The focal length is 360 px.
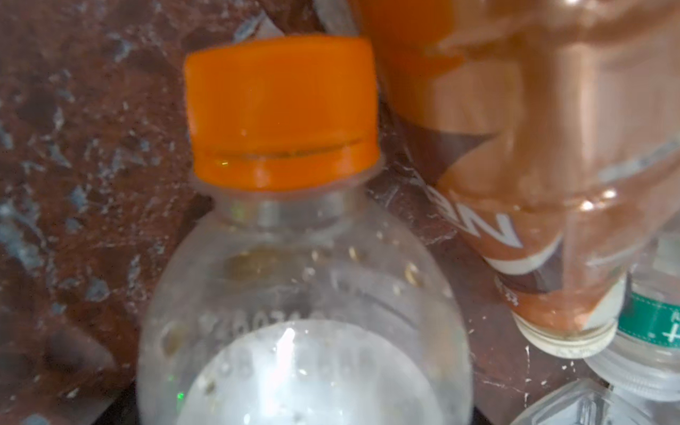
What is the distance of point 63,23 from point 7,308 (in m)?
0.06

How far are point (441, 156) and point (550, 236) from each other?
2.7 cm

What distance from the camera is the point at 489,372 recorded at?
0.579 ft

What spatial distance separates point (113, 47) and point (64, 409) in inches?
3.36

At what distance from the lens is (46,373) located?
0.08 meters

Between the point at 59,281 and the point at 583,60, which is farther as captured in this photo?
the point at 59,281

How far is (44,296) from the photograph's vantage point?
0.248 ft

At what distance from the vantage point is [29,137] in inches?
2.54

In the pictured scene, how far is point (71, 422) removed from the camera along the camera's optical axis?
0.290ft

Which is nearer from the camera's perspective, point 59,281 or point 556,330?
point 59,281

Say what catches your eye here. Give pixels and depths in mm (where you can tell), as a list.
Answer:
- amber bottle (543, 91): 53 mm
- clear orange-capped bottle (300, 312)

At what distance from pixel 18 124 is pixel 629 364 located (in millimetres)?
209

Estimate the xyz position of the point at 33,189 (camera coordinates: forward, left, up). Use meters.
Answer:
(0.068, 0.065, 0.004)

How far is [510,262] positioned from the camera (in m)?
0.09

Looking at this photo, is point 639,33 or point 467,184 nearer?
point 639,33

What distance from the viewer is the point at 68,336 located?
8.1cm

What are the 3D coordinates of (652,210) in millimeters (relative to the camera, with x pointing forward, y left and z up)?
(77, -58, 1)

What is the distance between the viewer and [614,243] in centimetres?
8.2
